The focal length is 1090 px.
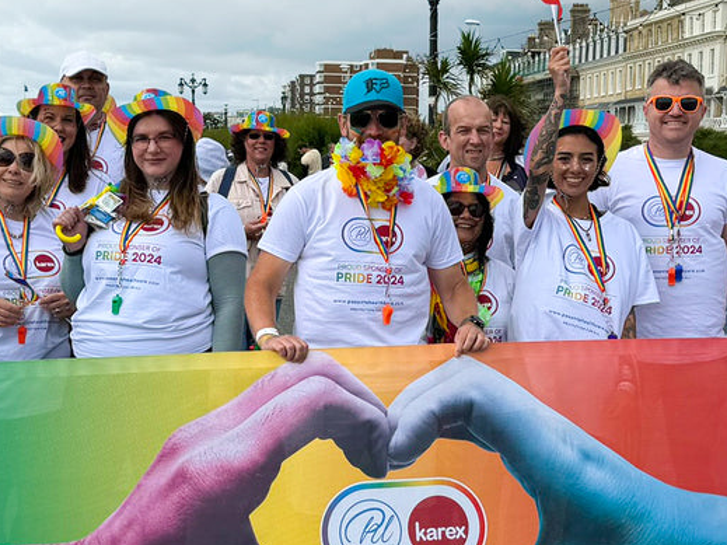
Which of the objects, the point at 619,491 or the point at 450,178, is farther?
the point at 450,178

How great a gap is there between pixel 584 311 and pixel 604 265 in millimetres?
198

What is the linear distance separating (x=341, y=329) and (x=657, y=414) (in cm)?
116

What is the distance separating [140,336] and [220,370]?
49 cm

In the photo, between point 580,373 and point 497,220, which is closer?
point 580,373

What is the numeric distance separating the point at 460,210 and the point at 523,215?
0.36 m

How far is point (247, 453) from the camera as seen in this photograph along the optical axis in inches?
140

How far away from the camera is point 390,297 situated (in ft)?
13.1

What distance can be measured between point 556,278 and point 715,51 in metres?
80.1

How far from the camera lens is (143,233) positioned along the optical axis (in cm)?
403

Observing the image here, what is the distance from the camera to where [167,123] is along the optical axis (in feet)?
13.5

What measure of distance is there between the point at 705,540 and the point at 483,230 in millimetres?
1578

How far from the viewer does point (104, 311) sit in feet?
13.2

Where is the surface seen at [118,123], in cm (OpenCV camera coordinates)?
(-100, -61, 455)

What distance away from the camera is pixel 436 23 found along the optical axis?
2355 cm

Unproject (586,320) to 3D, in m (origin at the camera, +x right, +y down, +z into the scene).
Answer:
(0.83, 0.18, 4.06)

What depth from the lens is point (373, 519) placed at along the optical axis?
3.54m

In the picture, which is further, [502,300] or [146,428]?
[502,300]

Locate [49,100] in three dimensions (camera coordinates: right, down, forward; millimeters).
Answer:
(-1522, -836, 5430)

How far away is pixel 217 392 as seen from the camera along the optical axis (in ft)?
11.8

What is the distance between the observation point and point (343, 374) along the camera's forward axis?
12.0 ft
